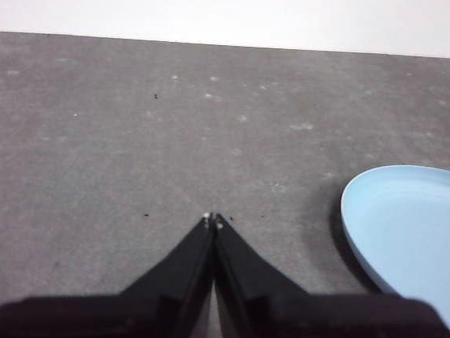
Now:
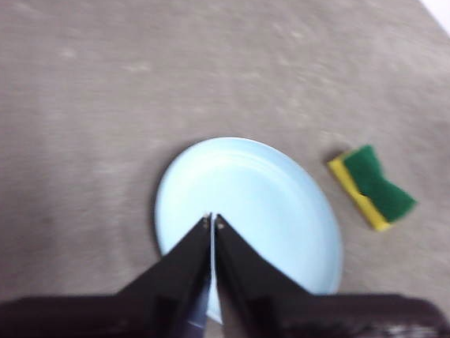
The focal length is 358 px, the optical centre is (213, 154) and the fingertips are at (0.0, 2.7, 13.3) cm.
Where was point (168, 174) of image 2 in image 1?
[345, 196]
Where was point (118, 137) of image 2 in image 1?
[290, 169]
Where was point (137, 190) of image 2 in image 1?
[316, 209]
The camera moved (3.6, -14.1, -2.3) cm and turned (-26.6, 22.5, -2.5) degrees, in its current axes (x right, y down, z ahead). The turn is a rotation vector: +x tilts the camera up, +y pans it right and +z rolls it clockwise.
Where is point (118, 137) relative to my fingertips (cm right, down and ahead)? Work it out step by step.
Match in image 1: (290, 169)
Lens distortion: small
Without the rotation = (290, 169) rotated by (26.6, -22.5, 2.5) degrees = (149, -8)
Shift in y = -8 − 137 = -145 px
Pixels from centre = -8 − 154 = -162 px
Depth = (focal length × move down − pixels from centre × move ahead) / shift = (358 × (-14.1) − (-162) × (-2.3)) / (-145) = (-5047.8 − 372.6) / (-145) = -5420.4 / (-145) = 37.4 cm
Right of the camera = (x − centre x) × depth / focal length = (118 − 213) × 37.4 / 358 = -9.9 cm
Down from the camera = (y − centre y) × depth / focal length = (137 − 154) × 37.4 / 358 = -1.8 cm
Offset = (right, down, depth) − fingertips = (-9.9, -1.8, 37.4) − (0.0, 2.7, 13.3) = (-9.9, -4.5, 24.1) cm
Would the fingertips close on that exact spot? no
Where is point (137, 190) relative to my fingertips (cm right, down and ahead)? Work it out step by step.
Match in image 1: (316, 209)
Lens distortion: small
Without the rotation = (316, 209) rotated by (26.6, -22.5, 2.5) degrees = (172, 39)
Shift in y = 39 − 190 = -151 px
Pixels from centre = 39 − 154 = -115 px
Depth = (focal length × move down − pixels from centre × move ahead) / shift = (358 × (-14.1) − (-115) × (-2.3)) / (-151) = (-5047.8 − 264.5) / (-151) = -5312.3 / (-151) = 35.2 cm
Right of the camera = (x − centre x) × depth / focal length = (137 − 213) × 35.2 / 358 = -7.5 cm
Down from the camera = (y − centre y) × depth / focal length = (190 − 154) × 35.2 / 358 = 3.5 cm
Offset = (right, down, depth) − fingertips = (-7.5, 3.5, 35.2) − (0.0, 2.7, 13.3) = (-7.5, 0.8, 21.9) cm
Would the fingertips close on that exact spot? no
